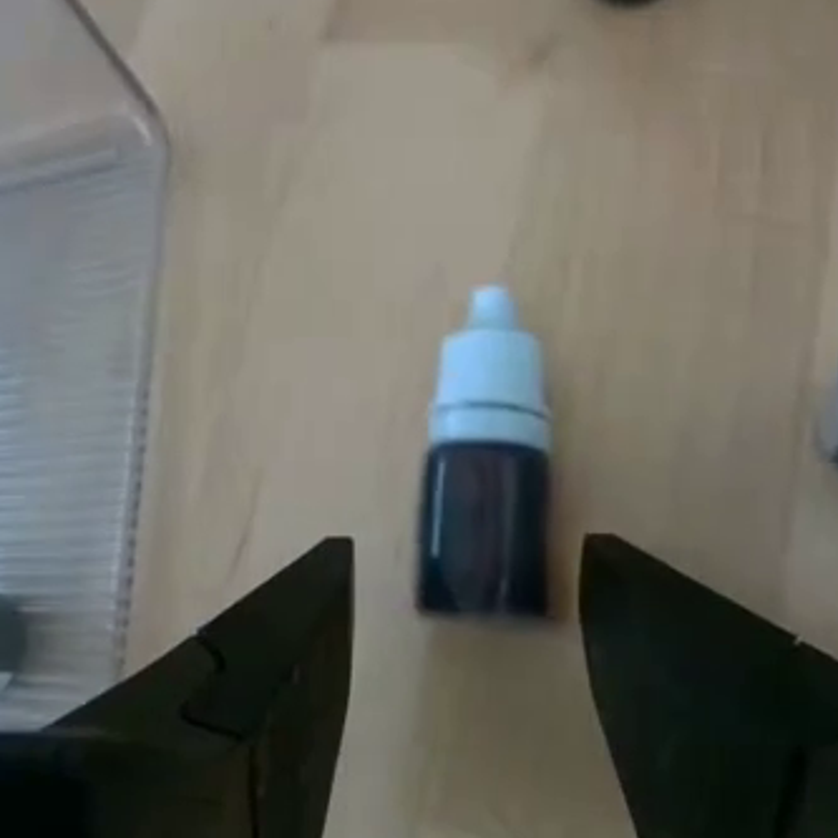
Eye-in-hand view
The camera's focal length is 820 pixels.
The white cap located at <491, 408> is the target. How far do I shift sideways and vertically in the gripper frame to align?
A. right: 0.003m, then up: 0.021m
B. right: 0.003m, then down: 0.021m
A
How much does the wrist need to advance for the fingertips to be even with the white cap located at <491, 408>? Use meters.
0.010m
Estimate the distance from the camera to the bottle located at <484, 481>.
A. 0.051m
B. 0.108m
B
